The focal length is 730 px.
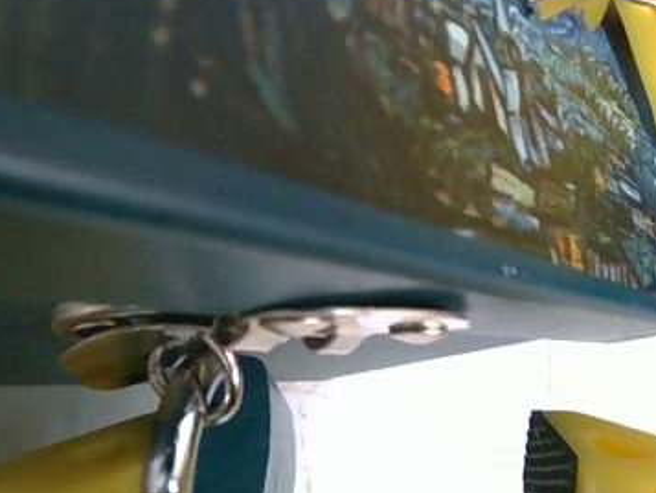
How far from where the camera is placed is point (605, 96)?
0.090 m

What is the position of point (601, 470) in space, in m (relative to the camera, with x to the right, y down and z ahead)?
(0.028, 0.022, 0.074)

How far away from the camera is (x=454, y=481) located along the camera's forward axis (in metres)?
0.184

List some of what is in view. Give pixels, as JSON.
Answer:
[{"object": "painted box", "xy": [217, 13]}, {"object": "padlock", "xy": [208, 473]}, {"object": "metal hasp", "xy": [263, 332]}]

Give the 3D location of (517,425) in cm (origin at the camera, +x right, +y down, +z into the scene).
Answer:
(5.6, 5.3, 21.9)

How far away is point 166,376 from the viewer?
0.068m

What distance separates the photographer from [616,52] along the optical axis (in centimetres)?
10.0

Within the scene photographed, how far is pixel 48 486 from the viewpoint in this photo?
0.075 meters

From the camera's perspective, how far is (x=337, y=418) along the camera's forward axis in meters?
0.152

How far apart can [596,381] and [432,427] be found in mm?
131

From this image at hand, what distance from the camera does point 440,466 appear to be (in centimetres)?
18.0

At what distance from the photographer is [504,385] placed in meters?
0.219

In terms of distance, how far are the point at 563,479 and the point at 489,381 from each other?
13.4 centimetres
